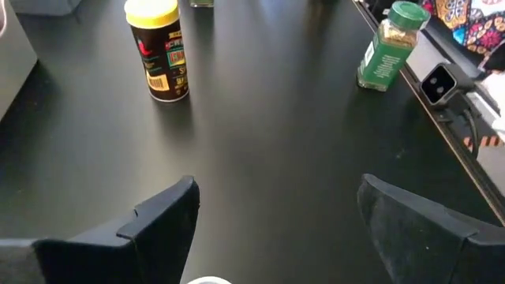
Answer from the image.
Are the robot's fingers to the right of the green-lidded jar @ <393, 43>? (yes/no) No.
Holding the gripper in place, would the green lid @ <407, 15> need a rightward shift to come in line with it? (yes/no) No.
